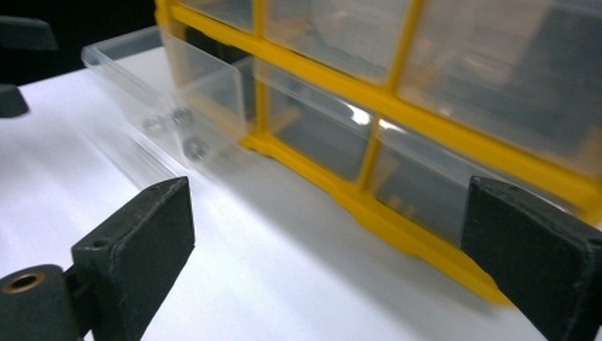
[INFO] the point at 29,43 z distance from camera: 11.2 in
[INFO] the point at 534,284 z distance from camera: 2.8 in
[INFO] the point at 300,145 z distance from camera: 11.7 in
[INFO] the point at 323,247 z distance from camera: 10.0 in
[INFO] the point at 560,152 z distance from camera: 6.1 in
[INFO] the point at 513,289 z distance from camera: 3.1 in
